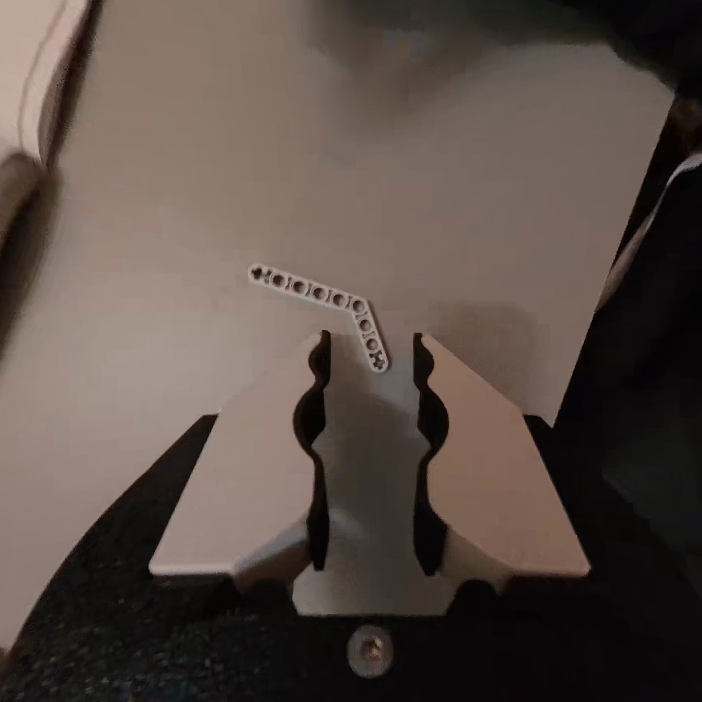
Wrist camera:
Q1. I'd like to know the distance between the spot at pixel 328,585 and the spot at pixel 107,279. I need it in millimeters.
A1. approximately 152 millimeters

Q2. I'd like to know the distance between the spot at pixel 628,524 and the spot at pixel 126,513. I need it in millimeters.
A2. approximately 89 millimeters

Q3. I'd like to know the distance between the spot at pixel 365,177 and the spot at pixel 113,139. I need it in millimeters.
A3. approximately 95 millimeters

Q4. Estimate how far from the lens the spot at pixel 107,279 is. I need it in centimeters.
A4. approximately 16.0 centimeters

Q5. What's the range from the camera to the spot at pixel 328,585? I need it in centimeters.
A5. approximately 16.4 centimeters

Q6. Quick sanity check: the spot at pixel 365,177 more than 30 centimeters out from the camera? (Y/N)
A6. N

